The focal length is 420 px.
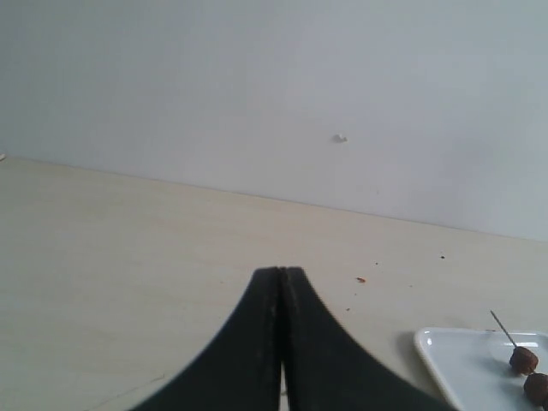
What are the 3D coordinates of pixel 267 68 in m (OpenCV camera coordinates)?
(-0.007, -0.170, 0.609)

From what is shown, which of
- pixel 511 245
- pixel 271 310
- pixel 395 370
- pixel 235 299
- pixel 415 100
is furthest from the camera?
pixel 511 245

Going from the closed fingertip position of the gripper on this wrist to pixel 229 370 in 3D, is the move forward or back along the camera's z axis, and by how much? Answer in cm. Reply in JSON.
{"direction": "back", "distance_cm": 5.1}

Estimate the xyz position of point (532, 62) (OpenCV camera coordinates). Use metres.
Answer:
(0.377, -0.179, 0.618)

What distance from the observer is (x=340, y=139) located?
25.99 inches

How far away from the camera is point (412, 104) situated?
0.640 metres

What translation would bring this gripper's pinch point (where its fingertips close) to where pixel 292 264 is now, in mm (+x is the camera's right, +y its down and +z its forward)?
(24, 67, 412)

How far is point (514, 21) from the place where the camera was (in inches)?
23.29

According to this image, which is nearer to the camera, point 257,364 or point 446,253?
point 257,364

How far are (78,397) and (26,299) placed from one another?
0.417 feet

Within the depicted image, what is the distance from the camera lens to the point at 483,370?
42.1cm

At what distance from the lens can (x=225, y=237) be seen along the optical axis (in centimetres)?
56.2

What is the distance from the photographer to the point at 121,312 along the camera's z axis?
403mm

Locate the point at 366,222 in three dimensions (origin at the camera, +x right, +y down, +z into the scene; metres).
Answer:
(0.154, 0.059, 0.687)

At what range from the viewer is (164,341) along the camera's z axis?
0.380m

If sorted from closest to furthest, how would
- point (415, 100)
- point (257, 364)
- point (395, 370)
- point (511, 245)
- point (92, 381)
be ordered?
point (257, 364), point (92, 381), point (395, 370), point (415, 100), point (511, 245)

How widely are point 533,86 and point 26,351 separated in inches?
28.05

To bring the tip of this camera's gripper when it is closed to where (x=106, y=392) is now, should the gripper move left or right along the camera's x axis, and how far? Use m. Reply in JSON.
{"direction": "left", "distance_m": 0.128}

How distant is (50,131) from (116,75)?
5.49 inches

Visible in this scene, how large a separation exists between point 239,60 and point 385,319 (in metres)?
0.394

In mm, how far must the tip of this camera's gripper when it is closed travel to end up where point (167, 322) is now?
314

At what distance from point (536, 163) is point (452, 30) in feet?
0.876

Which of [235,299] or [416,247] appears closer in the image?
[235,299]

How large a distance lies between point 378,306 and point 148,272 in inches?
10.31

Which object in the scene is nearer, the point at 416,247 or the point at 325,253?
the point at 325,253

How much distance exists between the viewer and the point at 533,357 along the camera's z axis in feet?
1.367

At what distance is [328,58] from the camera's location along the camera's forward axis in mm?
606
